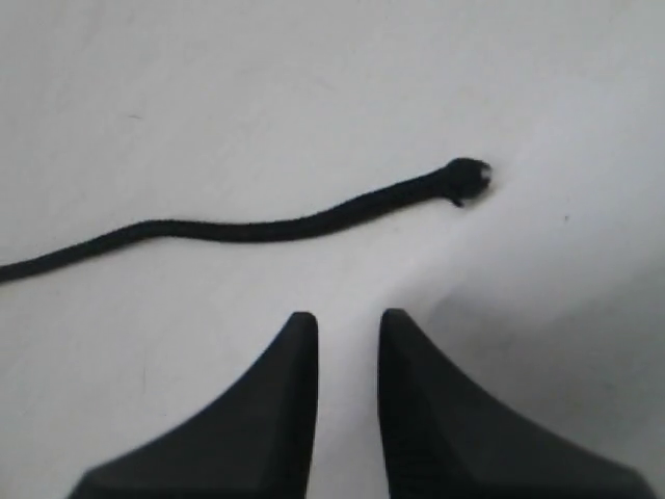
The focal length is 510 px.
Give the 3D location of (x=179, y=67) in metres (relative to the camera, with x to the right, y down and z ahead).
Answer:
(-0.058, -0.062, 0.197)

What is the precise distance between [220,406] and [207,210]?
12.2cm

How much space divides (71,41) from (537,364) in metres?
0.22

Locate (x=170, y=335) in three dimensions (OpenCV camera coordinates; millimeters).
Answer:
(-60, 40, 192)

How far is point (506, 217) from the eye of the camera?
15.3 cm

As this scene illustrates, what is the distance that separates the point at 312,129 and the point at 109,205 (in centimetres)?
9.0

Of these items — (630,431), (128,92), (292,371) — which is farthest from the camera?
(128,92)

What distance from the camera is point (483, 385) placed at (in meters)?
0.15

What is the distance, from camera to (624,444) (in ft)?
0.46

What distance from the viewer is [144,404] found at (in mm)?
196

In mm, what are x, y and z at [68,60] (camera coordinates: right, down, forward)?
(-111, -71, 217)

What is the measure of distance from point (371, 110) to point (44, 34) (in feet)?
0.51

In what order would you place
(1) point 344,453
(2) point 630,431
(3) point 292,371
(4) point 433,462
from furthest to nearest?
(1) point 344,453, (2) point 630,431, (3) point 292,371, (4) point 433,462

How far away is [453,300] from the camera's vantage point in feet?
0.52

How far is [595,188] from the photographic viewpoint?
0.14 metres

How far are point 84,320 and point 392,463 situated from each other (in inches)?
6.06

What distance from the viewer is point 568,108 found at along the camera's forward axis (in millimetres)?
149

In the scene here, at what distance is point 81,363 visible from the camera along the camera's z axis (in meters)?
0.21

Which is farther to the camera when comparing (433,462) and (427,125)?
(427,125)

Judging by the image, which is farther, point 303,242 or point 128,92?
point 128,92

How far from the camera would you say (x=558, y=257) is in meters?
0.15

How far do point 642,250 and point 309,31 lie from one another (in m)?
0.12

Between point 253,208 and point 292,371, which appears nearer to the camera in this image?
point 292,371
